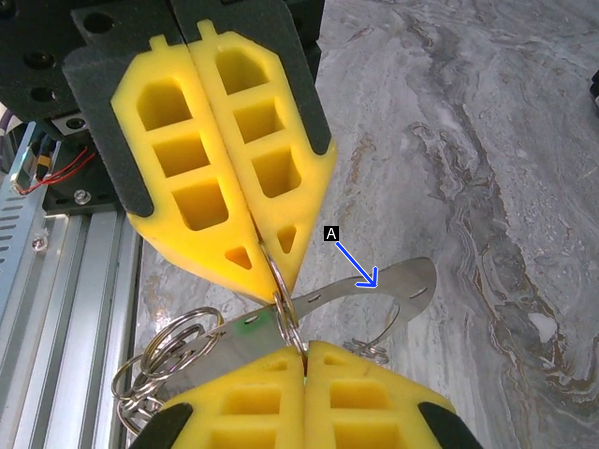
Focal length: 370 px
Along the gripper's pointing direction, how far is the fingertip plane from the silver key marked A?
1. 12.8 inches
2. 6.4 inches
2
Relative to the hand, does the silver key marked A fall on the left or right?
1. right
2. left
1
